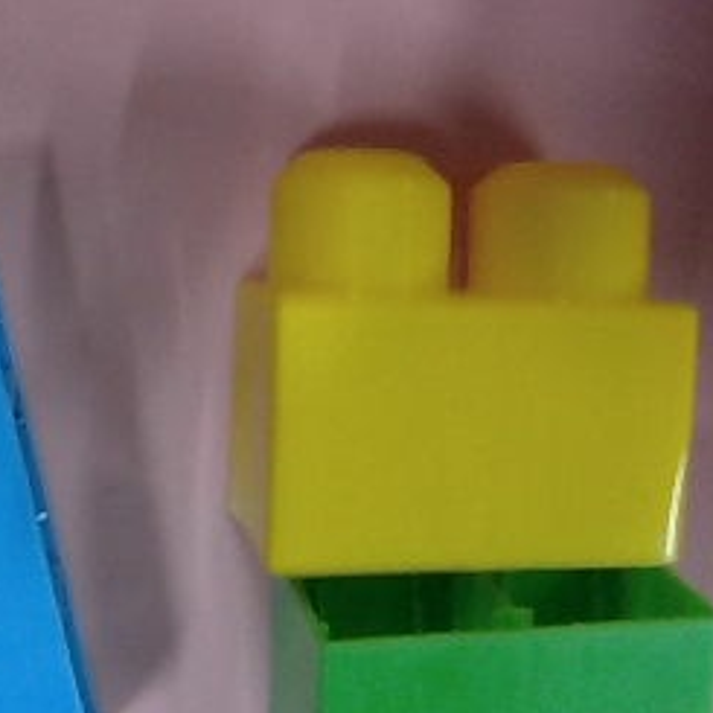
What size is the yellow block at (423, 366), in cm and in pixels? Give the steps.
Physical size ≈ 6.9 cm
Edge pixels: (239, 358), (692, 380)
Apparent size = sqrt((692 - 239)^2 + (380 - 358)^2) = 454 px
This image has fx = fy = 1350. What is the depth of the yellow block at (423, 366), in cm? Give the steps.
Distance from the camera = focal length * physical size / apparent size = 1350 * 6.9 / 454 = 20.5 cm
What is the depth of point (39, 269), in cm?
21.8
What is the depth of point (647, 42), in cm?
23.2
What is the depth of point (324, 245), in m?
0.203
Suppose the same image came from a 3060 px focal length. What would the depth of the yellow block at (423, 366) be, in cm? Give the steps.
Distance from the camera = focal length * physical size / apparent size = 3060 * 6.9 / 454 = 46.5 cm
